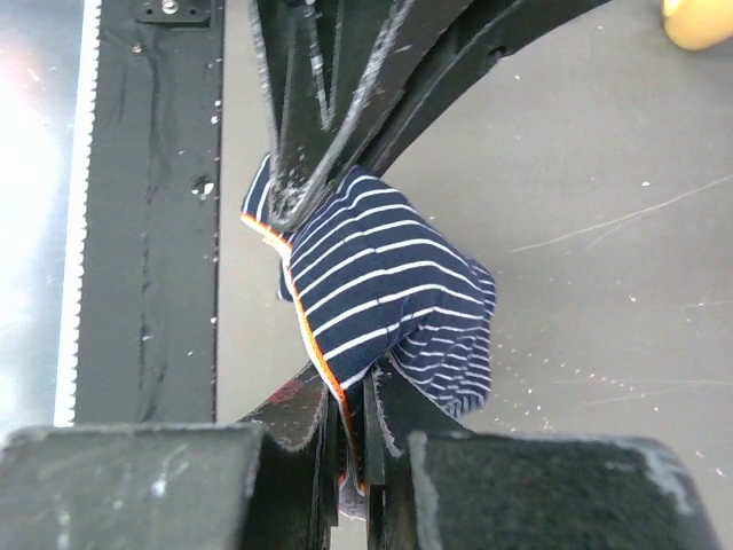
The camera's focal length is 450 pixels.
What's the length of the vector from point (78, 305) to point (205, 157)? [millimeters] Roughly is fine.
168 mm

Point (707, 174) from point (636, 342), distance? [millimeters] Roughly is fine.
183 mm

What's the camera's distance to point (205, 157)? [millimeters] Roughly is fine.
409 mm

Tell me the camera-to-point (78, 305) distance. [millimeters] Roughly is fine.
377 mm

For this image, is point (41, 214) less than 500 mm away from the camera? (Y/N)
Y

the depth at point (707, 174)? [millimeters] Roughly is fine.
431 mm

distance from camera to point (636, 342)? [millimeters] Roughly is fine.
402 mm

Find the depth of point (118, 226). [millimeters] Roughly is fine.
390 mm

